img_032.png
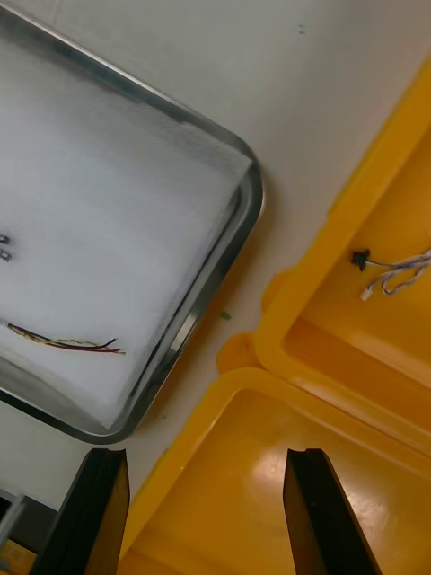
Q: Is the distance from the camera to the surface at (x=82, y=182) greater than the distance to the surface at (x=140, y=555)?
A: no
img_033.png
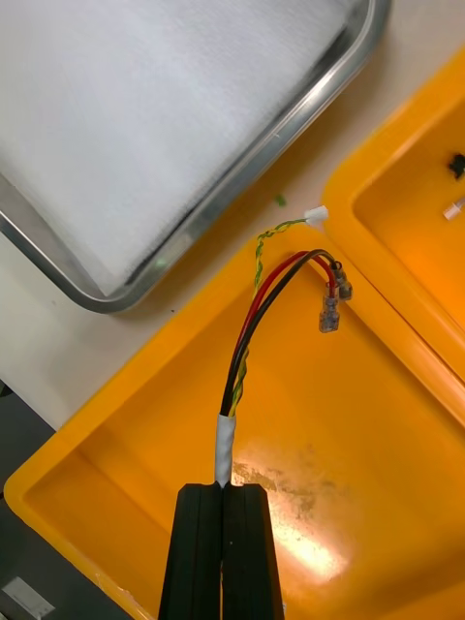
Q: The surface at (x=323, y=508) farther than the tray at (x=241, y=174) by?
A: about 3.7 in
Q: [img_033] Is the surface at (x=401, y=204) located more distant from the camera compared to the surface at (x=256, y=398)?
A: no
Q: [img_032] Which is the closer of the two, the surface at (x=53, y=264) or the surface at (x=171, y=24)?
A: the surface at (x=171, y=24)
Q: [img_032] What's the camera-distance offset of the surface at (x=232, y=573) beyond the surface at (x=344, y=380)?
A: about 5.6 in
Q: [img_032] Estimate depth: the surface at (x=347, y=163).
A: about 9.0 in
